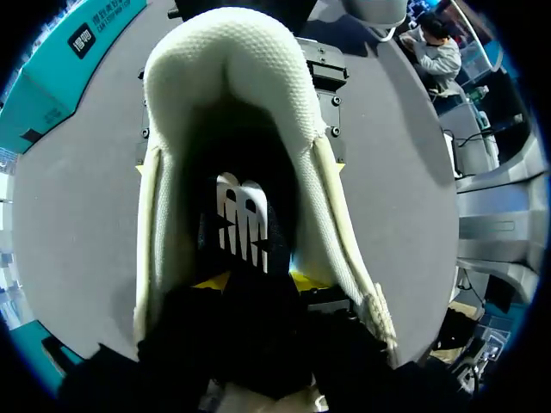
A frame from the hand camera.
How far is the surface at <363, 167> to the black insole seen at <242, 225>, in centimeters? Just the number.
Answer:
13.2
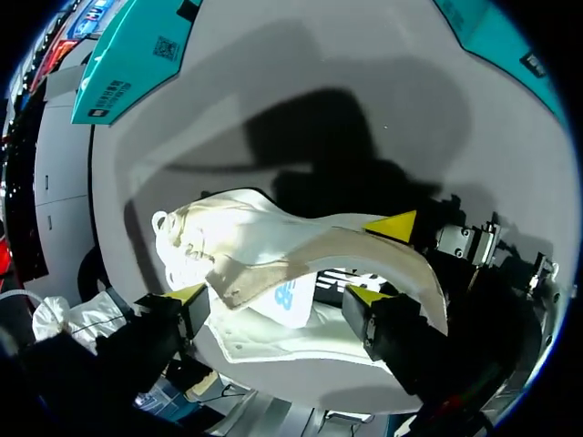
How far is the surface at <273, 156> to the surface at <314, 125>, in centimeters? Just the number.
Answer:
5.0
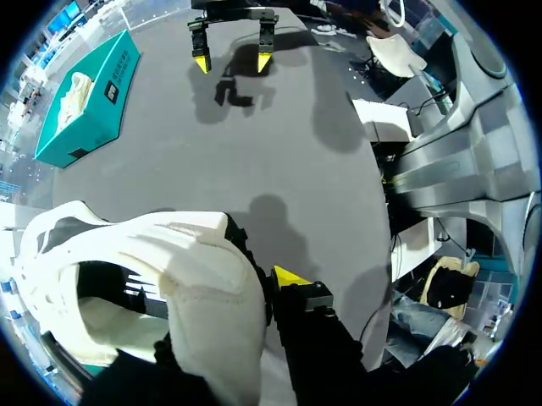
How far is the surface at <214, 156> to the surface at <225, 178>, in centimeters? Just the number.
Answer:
5.1
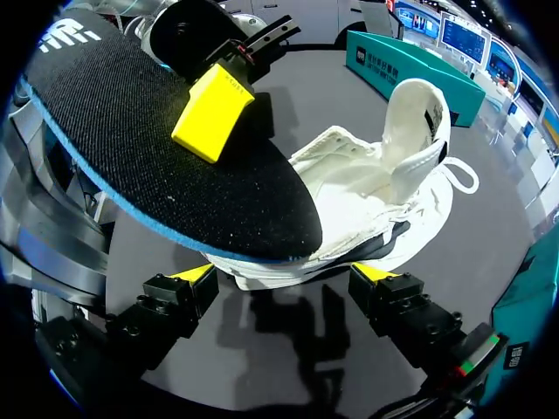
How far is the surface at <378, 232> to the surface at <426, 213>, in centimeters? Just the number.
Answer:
8.9
